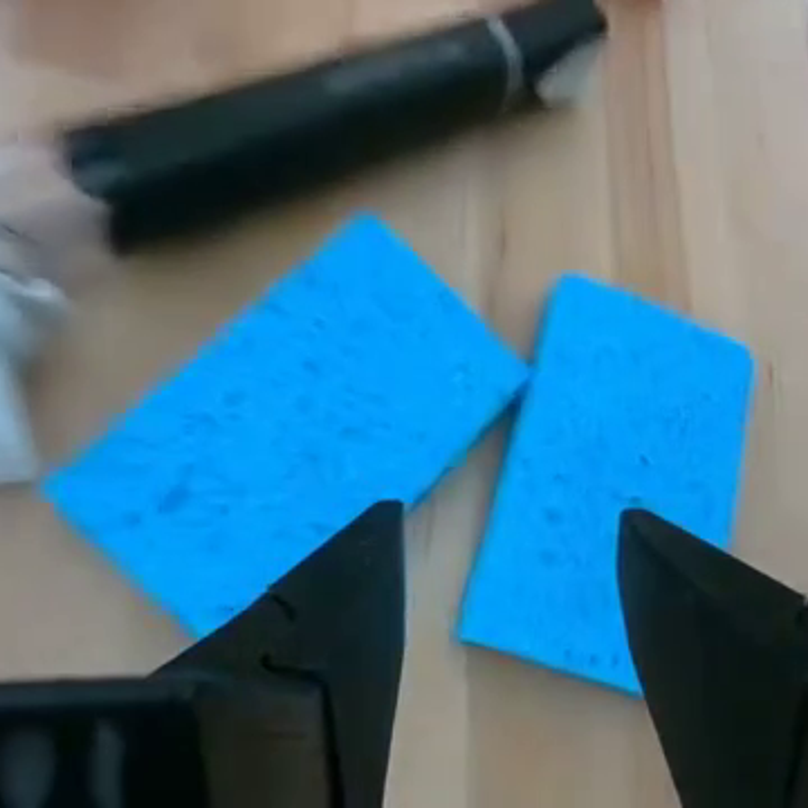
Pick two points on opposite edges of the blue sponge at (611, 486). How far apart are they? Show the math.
Physical size: about 6.4 cm
Edges: (507, 456), (729, 520)
Size in pixels = sqrt((729 - 507)^2 + (520 - 456)^2) = 231 px
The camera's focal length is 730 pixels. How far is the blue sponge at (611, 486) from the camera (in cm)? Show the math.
Distance from the camera = focal length * physical size / size in pixels = 730 * 6.4 / 231 = 20.2 cm
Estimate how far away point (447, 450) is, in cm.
18.1
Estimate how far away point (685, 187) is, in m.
0.25
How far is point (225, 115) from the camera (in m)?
0.18
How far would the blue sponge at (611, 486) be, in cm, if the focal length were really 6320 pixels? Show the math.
Distance from the camera = focal length * physical size / size in pixels = 6320 * 6.4 / 231 = 175.1 cm
